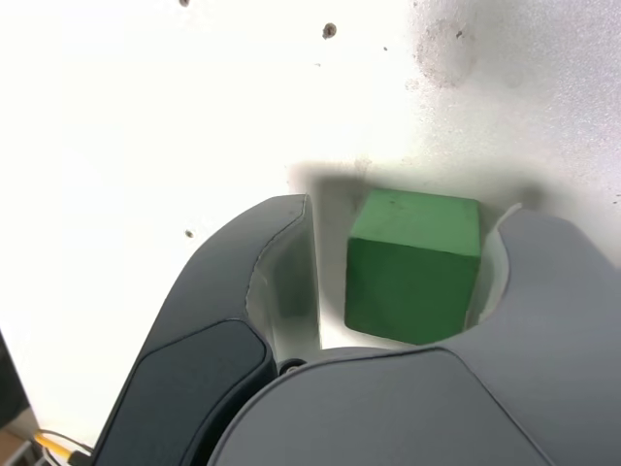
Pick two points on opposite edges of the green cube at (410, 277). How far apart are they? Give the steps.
True size ≈ 5.5 cm
Edge pixels: (403, 341), (421, 193)
Apparent size = √((421 − 403)² + (341 − 193)²) = 149 px
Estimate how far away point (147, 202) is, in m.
0.201
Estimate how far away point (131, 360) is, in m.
0.290
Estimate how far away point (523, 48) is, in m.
0.114
